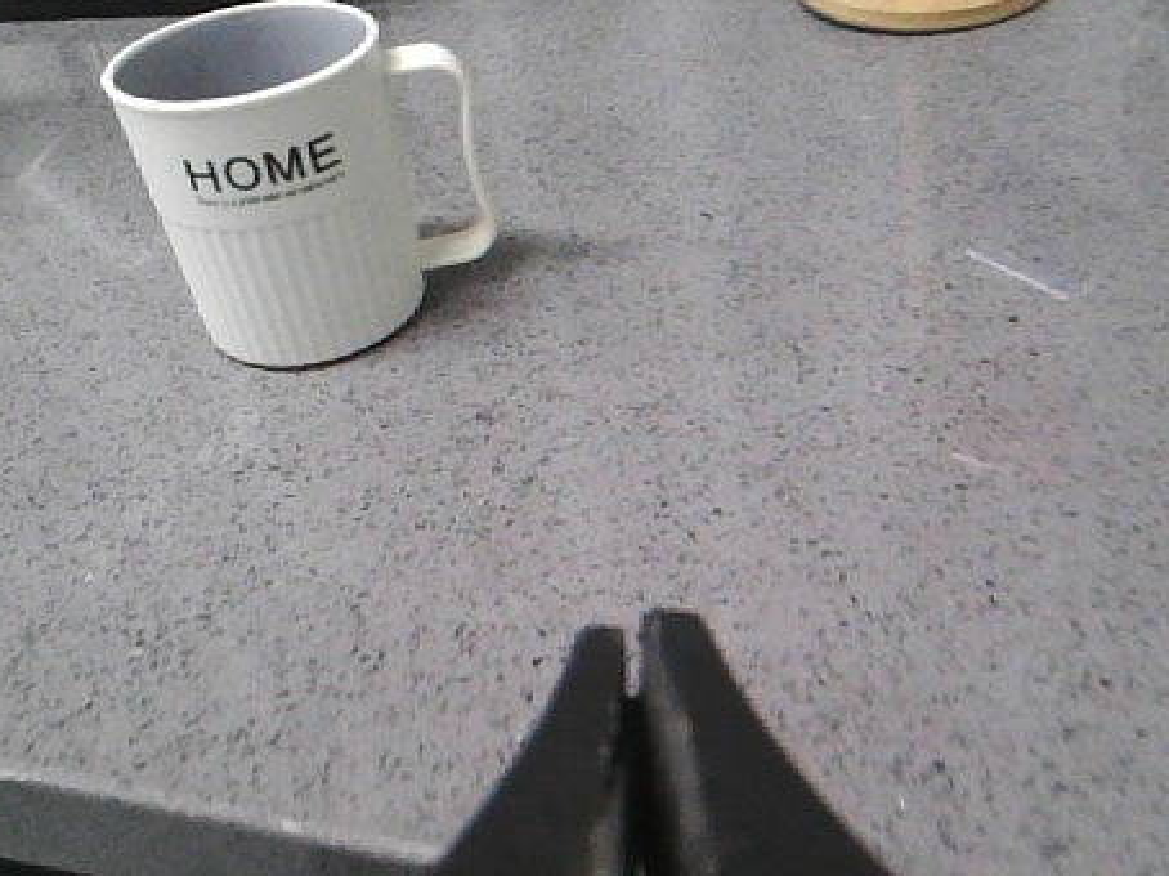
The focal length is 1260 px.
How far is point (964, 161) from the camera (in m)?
0.487
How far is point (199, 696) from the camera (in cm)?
30.9
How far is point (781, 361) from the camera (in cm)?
39.5
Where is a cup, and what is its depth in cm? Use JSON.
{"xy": [253, 106], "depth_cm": 35.9}
